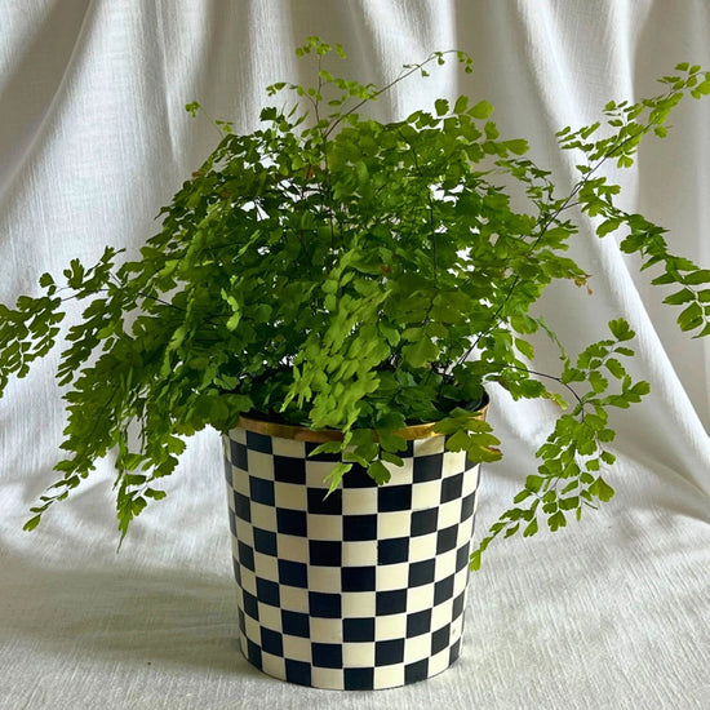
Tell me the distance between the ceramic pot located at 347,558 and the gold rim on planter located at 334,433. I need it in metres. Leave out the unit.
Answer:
0.11
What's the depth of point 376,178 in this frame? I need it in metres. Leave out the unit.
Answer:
1.20
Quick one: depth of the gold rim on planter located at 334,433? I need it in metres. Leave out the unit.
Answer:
1.19
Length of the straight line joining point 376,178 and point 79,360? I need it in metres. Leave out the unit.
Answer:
0.26
